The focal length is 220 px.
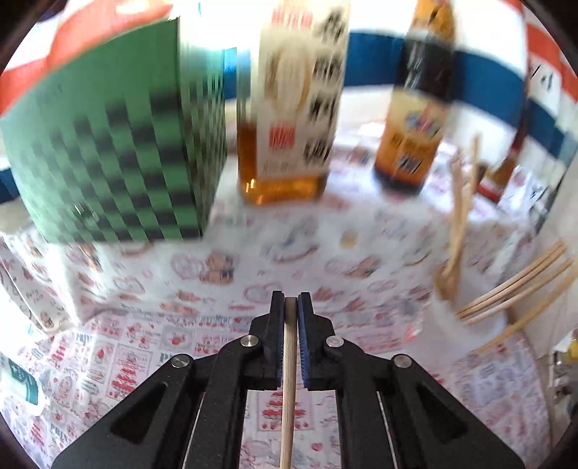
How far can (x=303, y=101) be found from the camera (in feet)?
0.353

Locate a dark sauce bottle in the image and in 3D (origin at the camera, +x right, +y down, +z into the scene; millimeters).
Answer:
(415, 108), at (95, -98, 123)

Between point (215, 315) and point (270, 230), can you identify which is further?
point (215, 315)

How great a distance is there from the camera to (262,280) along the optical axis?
167mm

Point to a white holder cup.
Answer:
(453,335)

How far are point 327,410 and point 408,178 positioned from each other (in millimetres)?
224

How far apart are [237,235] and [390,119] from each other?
5.72 inches

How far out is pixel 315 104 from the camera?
111 mm

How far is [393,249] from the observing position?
166 mm

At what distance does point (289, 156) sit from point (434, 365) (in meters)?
0.212

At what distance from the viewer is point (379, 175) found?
0.176m

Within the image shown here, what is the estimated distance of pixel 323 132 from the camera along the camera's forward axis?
12.6cm

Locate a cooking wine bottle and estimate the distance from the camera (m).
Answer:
(289, 108), 0.108 m

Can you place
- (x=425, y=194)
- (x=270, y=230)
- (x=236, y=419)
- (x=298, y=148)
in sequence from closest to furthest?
(x=236, y=419) < (x=298, y=148) < (x=270, y=230) < (x=425, y=194)

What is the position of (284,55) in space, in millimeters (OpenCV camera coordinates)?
(-2, -95, 84)

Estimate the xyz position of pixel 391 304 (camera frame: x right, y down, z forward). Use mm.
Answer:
(100, 62, 193)

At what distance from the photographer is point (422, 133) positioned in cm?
13.3

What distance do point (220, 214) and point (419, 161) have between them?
0.529ft

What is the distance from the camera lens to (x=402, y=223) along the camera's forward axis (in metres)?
0.158

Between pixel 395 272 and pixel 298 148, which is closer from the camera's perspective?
pixel 298 148

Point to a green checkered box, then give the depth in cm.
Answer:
[119,152], 7.5 cm

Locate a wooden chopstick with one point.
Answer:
(288, 390)
